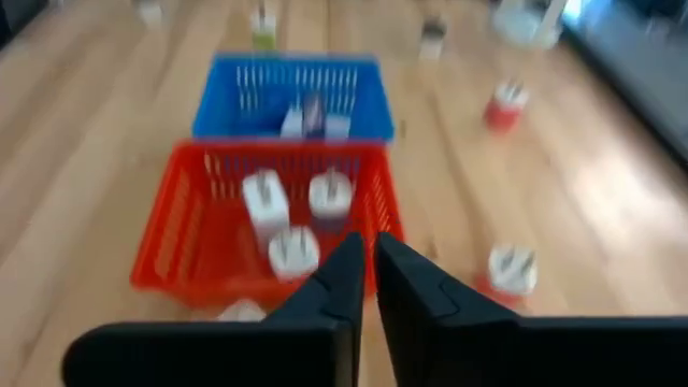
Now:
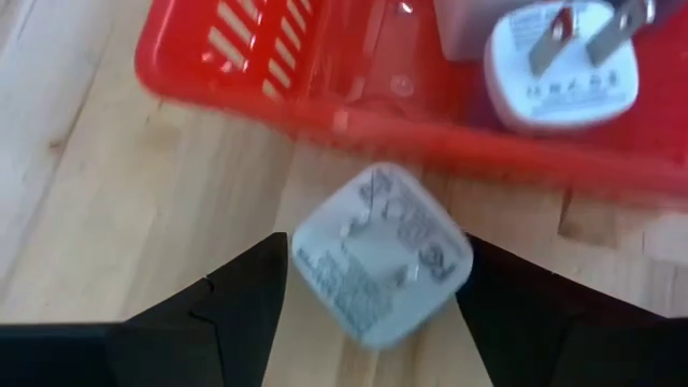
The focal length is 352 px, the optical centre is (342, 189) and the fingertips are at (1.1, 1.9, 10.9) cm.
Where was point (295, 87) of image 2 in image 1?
[191, 277]
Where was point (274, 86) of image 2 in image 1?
[181, 278]
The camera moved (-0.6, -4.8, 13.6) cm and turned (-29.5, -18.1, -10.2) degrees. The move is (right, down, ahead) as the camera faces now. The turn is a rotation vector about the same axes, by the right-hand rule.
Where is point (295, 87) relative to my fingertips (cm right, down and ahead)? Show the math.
Match in image 1: (191, 277)
Lens distortion: small, but the point shifts too little to triangulate reliably
Estimated depth ~ 12.0 cm
Right of the camera = (x - centre x) * depth / focal length = (295 - 342) * 12.0 / 352 = -1.6 cm
Down from the camera = (y - centre y) * depth / focal length = (87 - 189) * 12.0 / 352 = -3.5 cm
From the fingertips = (right, down, depth) - fingertips = (-1.6, -3.5, 12.0) - (1.1, 1.9, 10.9) = (-2.7, -5.4, 1.1) cm
Would the fingertips close on that exact spot? no
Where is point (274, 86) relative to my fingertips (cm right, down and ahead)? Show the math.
Match in image 1: (181, 278)
Lens distortion: small, but the point shifts too little to triangulate reliably
Estimated depth ~ 11.1 cm
Right of the camera = (x - centre x) * depth / focal length = (274 - 342) * 11.1 / 352 = -2.1 cm
Down from the camera = (y - centre y) * depth / focal length = (86 - 189) * 11.1 / 352 = -3.2 cm
From the fingertips = (right, down, depth) - fingertips = (-2.1, -3.2, 11.1) - (1.1, 1.9, 10.9) = (-3.2, -5.1, 0.2) cm
Would the fingertips close on that exact spot? no
